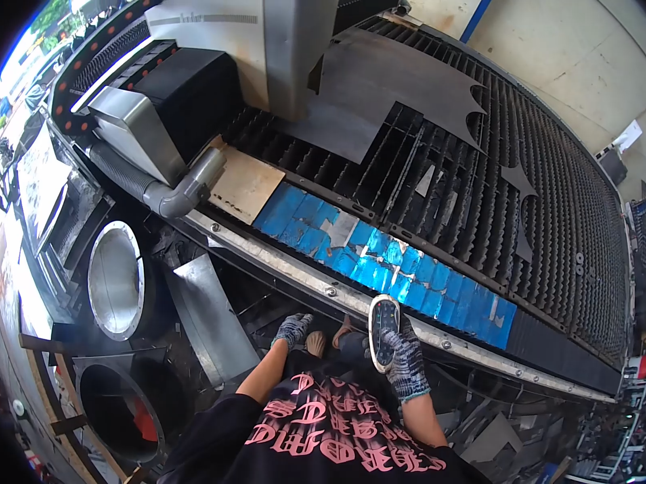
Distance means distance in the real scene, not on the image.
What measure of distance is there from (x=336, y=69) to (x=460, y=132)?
731 millimetres

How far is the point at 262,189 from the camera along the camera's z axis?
838 millimetres

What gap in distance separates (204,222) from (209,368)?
882mm

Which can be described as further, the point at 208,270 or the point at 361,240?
the point at 208,270

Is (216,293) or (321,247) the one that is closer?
(321,247)

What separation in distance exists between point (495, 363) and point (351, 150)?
1.055 metres

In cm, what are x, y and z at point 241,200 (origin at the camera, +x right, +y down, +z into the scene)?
(-28.3, -14.3, 81.8)

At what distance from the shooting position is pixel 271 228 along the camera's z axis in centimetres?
83.2

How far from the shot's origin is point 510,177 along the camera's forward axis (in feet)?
3.458

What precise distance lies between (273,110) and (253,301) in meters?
1.067

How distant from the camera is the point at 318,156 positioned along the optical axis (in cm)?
94.6

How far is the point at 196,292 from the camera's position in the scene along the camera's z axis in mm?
1440

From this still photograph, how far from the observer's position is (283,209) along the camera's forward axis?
863mm

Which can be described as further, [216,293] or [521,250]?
[216,293]

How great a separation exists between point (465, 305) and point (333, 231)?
1.885ft

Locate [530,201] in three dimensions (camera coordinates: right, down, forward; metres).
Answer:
(1.175, -0.243, 1.032)

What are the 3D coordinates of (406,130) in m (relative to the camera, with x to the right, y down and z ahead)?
(0.409, -0.566, 1.103)

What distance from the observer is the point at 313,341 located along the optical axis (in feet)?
4.378

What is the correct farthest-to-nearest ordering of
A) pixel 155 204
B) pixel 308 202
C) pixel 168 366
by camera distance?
pixel 168 366 > pixel 308 202 > pixel 155 204

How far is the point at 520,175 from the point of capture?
3.528 ft

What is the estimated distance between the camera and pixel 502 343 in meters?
0.761

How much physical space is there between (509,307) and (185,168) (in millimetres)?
1368

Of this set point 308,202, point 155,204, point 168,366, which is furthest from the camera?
point 168,366
